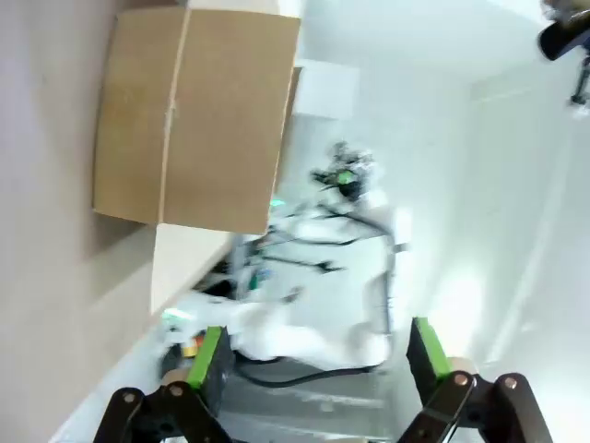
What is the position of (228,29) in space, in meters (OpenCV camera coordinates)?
(-0.069, -0.203, 0.300)

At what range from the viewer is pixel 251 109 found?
32.4 cm

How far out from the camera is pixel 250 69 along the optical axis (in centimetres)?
31.3

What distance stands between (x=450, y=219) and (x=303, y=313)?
69.84 inches

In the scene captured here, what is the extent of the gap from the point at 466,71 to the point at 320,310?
2.712m

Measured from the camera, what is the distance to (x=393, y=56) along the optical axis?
2596mm

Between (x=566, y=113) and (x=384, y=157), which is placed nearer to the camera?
(x=566, y=113)

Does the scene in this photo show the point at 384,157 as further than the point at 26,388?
Yes

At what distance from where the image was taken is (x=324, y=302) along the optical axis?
3.399 m

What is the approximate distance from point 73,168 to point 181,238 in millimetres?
180

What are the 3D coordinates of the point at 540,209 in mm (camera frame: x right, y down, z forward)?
(1454, -103, 1600)

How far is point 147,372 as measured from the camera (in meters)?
0.890

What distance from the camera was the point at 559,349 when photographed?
48.76 inches

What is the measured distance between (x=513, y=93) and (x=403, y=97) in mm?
1051

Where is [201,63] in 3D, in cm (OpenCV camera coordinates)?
(-9.7, -17.0, 31.1)

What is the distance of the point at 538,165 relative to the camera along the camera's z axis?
1.639m

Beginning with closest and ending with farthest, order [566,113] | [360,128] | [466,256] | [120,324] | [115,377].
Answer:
[120,324] < [115,377] < [566,113] < [466,256] < [360,128]

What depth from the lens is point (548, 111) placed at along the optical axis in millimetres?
1541

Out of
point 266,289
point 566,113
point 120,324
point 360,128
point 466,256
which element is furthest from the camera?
point 266,289

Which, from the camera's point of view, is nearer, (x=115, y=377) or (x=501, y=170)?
(x=115, y=377)

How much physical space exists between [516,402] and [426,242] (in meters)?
3.211

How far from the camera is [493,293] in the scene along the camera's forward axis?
197.7 cm

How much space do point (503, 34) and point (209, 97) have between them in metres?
2.227
